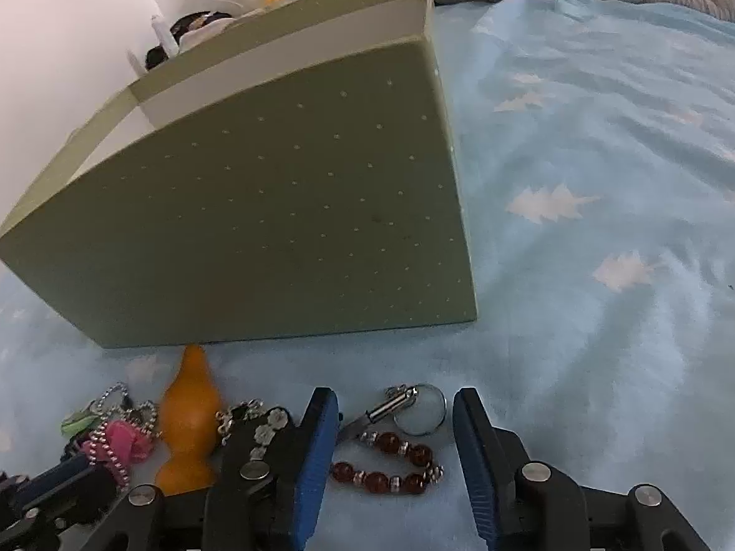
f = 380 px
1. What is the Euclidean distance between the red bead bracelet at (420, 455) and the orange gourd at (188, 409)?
8.8 centimetres
